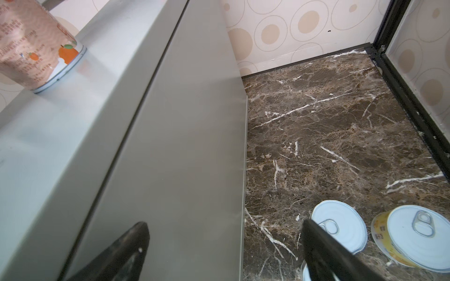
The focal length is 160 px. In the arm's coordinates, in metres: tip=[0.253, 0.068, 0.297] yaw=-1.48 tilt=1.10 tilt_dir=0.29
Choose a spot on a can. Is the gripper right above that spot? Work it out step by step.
Can: at (41, 51)
Where the gripper would land: (274, 245)
Error right in the picture: about -0.126 m
Error up in the picture: about 0.117 m
Picture right, in the arm's axes = (cos(yaw), sin(yaw)) = (cos(-1.48), sin(-1.48)) = (0.091, -0.996)
Picture up, in the arm's axes = (-sin(yaw), cos(yaw)) = (0.996, 0.091)
Move = error right * picture right + error up * picture up = -0.126 * (0.091, -0.996) + 0.117 * (0.996, 0.091) = (0.105, 0.136) m
Target = tip + move = (0.253, 0.068) + (0.105, 0.136) = (0.358, 0.204) m
Distance to move = sqrt(0.105^2 + 0.136^2) = 0.172 m
Lined up (within 0.02 m)? 0.172 >= 0.02, so no
